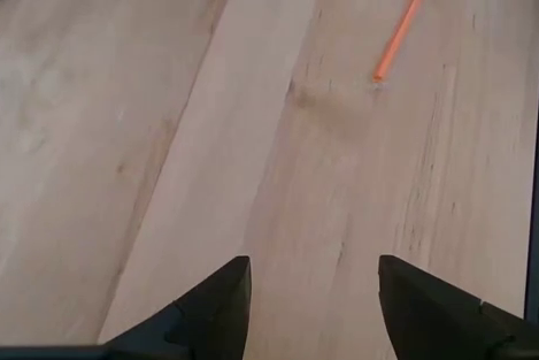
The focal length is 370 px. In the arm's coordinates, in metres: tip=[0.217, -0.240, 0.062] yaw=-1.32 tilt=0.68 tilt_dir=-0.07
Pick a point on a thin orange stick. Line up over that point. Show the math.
Thin orange stick: pixel (398, 41)
Spot straight below the gripper: (270, 292)
Gap right in the image: about 0.074 m
Gap up in the image: about 0.145 m
Image right, in the arm's axes = (cos(yaw), sin(yaw)) = (cos(-1.32), sin(-1.32)) = (0.248, -0.969)
Image up, in the arm's axes = (-sin(yaw), cos(yaw)) = (0.969, 0.248)
Move = gap right * image right + gap up * image up = 0.074 * (0.248, -0.969) + 0.145 * (0.969, 0.248) = (0.159, -0.036) m
Target = tip + move = (0.217, -0.240) + (0.159, -0.036) = (0.376, -0.276) m
Distance to move = sqrt(0.159^2 + (-0.036)^2) = 0.163 m
Lined up already (within 0.02 m)? 0.163 >= 0.02, so no
